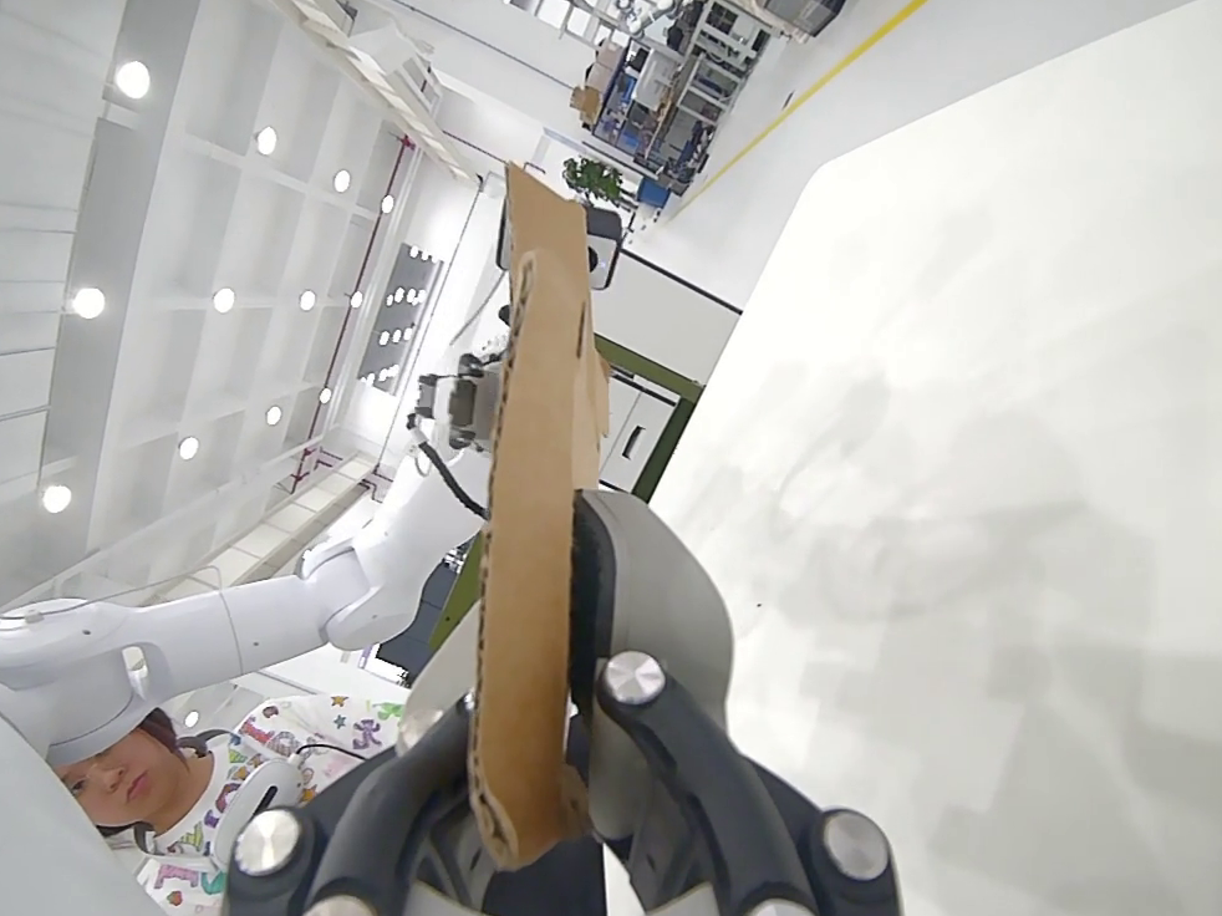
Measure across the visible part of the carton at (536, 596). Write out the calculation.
Real size ≈ 11.1 cm
Endpoints: (521, 865), (560, 196)
Size in pixels = √((560 - 521)² + (865 - 196)²) = 670 px
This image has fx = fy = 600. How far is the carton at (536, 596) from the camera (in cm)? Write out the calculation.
Distance from the camera = focal length × real size / size in pixels = 600 × 11.1 / 670 = 9.9 cm
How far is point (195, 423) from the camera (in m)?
5.342
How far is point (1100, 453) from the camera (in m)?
0.198
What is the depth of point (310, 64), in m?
4.708
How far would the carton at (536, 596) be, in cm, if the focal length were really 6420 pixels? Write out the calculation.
Distance from the camera = focal length × real size / size in pixels = 6420 × 11.1 / 670 = 106.4 cm
